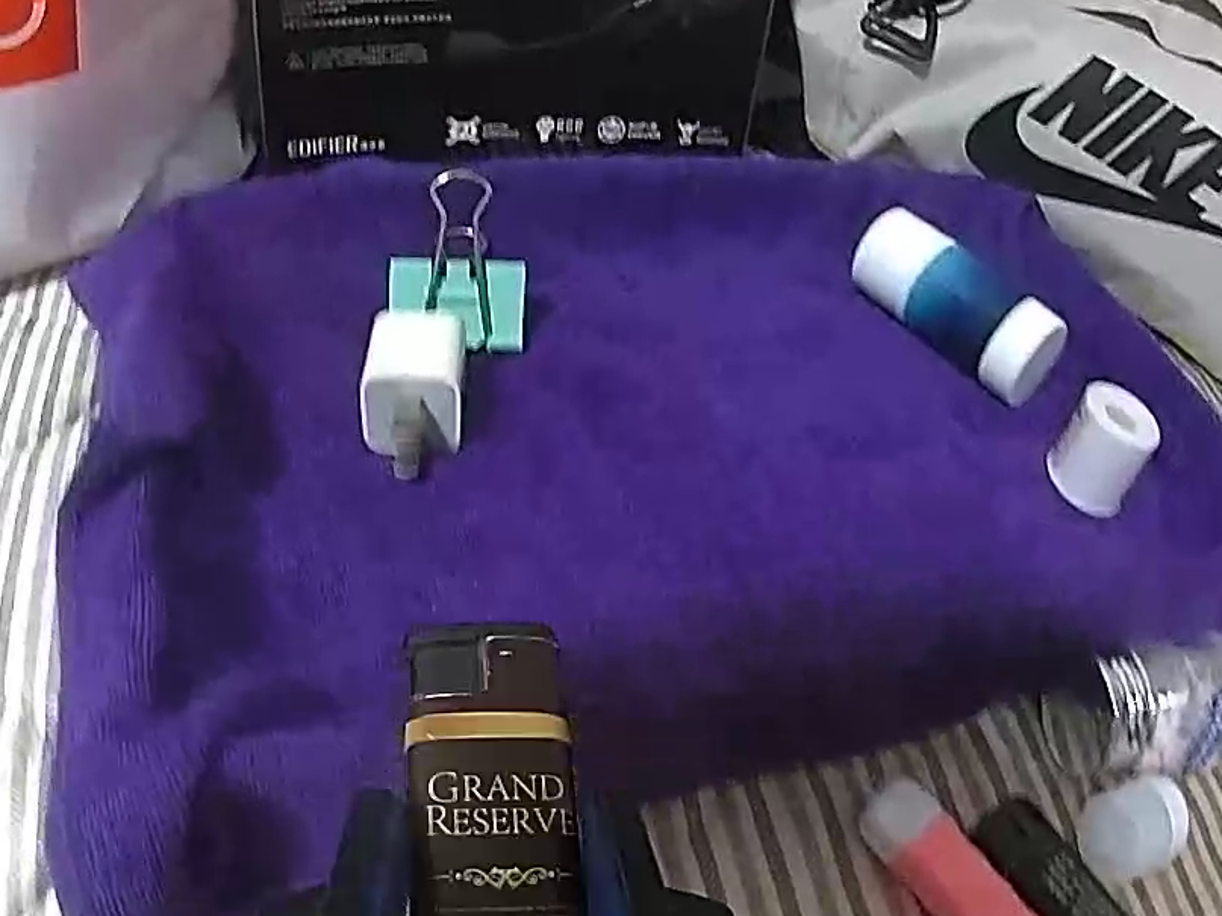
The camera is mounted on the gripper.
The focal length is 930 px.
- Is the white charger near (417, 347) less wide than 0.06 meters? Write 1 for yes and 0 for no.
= 1
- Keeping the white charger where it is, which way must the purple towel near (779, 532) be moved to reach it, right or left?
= left
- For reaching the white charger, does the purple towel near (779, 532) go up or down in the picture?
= up
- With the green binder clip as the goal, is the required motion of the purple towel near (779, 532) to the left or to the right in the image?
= left
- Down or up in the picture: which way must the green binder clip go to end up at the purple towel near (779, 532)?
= down
